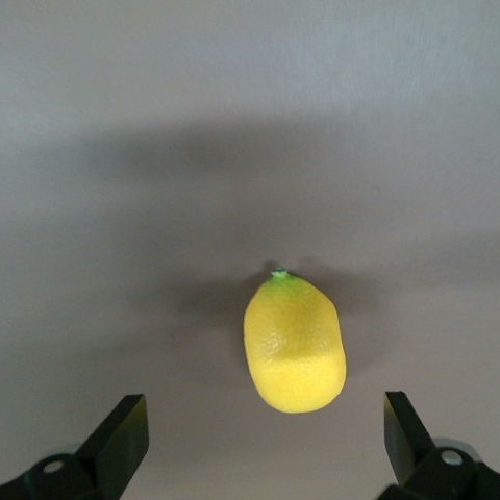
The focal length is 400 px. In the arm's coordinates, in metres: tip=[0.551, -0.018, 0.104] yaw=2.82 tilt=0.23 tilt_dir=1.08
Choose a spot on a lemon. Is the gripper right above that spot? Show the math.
Lemon: pixel (293, 343)
Spot straight below the gripper: (275, 327)
Gap right in the picture ~ 0.010 m
Gap up in the picture ~ -0.007 m
Picture right, in the arm's axes = (cos(yaw), sin(yaw)) = (cos(2.82), sin(2.82)) = (-0.949, 0.316)
Picture up, in the arm's axes = (-sin(yaw), cos(yaw)) = (-0.316, -0.949)
Move = gap right * picture right + gap up * picture up = 0.010 * (-0.949, 0.316) + (-0.007) * (-0.316, -0.949) = (-0.007, 0.010) m
Target = tip + move = (0.551, -0.018) + (-0.007, 0.010) = (0.544, -0.008) m
Length of the move = sqrt((-0.007)**2 + 0.010**2) = 0.012 m
Lined up (within 0.02 m)? 0.012 < 0.02, so yes
